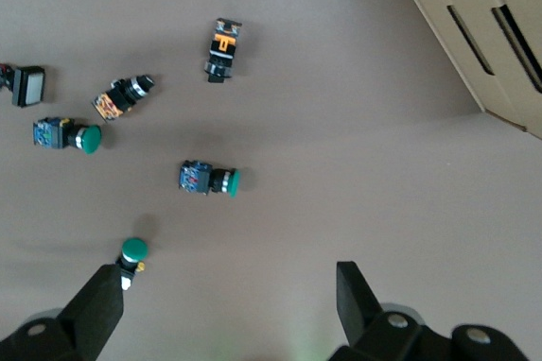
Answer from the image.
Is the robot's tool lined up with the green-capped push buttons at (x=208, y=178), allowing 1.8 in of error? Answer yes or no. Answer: no
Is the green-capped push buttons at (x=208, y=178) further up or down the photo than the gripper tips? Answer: Up.
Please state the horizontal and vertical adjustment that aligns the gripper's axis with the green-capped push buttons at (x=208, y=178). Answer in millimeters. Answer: Left: 47 mm and down: 35 mm.
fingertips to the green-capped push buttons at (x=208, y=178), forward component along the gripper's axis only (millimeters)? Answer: Approximately 328 mm.
